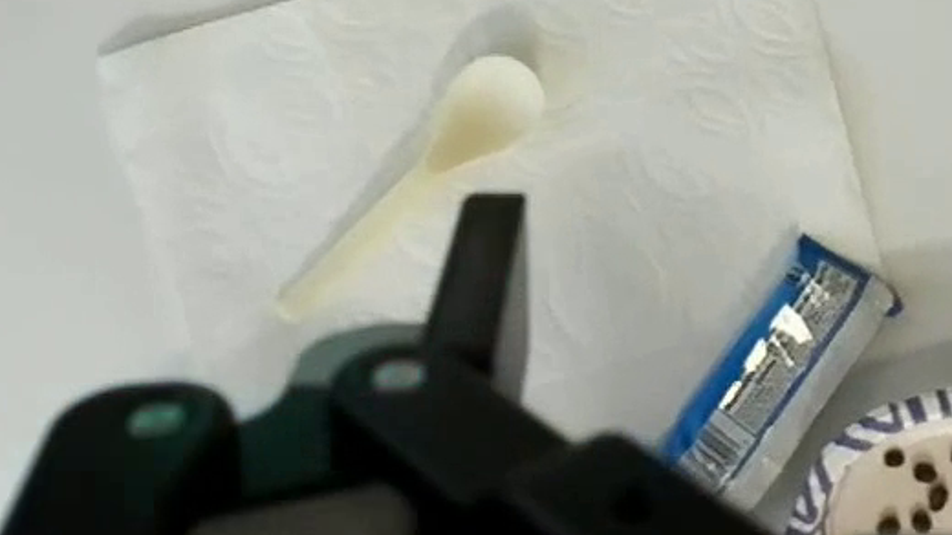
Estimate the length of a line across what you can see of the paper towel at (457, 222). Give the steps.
True span ~ 28.2 cm
Edges: (177, 304), (838, 112)
Apparent span = sqrt((838 - 177)**2 + (304 - 112)**2) = 688 px
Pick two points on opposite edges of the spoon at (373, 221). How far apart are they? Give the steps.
True span ~ 14.4 cm
Edges: (282, 313), (528, 67)
Apparent span = sqrt((528 - 282)**2 + (313 - 67)**2) = 348 px
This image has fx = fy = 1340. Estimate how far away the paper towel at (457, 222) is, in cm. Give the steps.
Distance from the camera = focal length * true span / apparent span = 1340 * 28.2 / 688 = 54.9 cm
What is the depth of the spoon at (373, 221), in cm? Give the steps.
Distance from the camera = focal length * true span / apparent span = 1340 * 14.4 / 348 = 55.4 cm
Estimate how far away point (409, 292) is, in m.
0.552
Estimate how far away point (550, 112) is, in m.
0.538
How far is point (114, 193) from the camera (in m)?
0.547
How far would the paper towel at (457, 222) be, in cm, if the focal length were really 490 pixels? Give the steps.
Distance from the camera = focal length * true span / apparent span = 490 * 28.2 / 688 = 20.1 cm
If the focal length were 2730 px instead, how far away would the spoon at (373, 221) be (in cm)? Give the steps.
Distance from the camera = focal length * true span / apparent span = 2730 * 14.4 / 348 = 113.0 cm
